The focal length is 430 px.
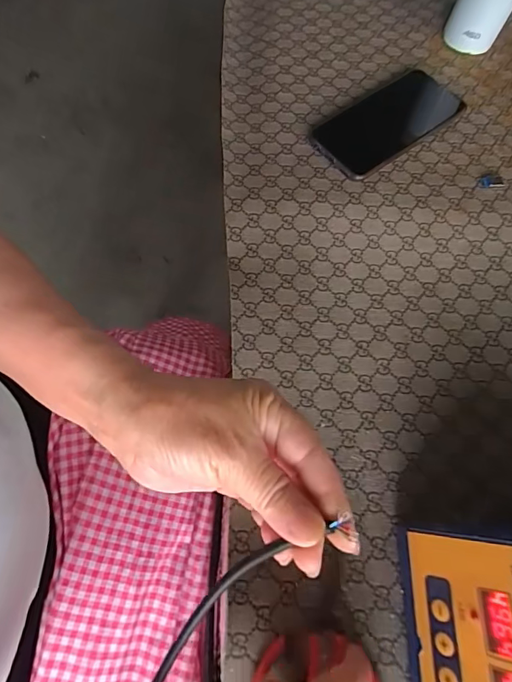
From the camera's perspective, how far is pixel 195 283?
42.19 inches

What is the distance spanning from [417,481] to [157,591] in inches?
8.30

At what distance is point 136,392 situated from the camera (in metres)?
0.207

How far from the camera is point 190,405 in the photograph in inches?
7.98

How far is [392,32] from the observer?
444 mm

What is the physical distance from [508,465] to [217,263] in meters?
0.836

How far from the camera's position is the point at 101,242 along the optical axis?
101.1 cm

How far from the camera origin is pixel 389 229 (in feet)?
1.238

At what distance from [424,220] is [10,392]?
1.213 ft

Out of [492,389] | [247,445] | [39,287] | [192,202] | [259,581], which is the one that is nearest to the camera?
[247,445]

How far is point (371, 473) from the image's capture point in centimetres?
33.7

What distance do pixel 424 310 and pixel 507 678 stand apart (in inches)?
9.03

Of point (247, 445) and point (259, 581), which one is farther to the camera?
point (259, 581)

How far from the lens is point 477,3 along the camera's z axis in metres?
0.393

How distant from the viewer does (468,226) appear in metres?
0.382

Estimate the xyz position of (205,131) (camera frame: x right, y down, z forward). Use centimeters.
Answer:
(-14.5, -60.0, 114.7)

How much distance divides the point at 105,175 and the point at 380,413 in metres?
0.892

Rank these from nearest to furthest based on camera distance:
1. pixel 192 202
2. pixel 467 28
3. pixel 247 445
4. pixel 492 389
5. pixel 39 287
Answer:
pixel 247 445
pixel 39 287
pixel 492 389
pixel 467 28
pixel 192 202

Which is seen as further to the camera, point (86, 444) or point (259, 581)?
point (86, 444)

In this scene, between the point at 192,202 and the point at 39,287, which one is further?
the point at 192,202

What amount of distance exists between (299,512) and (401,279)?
0.239 m

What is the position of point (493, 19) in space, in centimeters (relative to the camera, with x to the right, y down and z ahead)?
(24.7, -33.6, 40.8)

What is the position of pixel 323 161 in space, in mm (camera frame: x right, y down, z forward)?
(64, -171, 388)
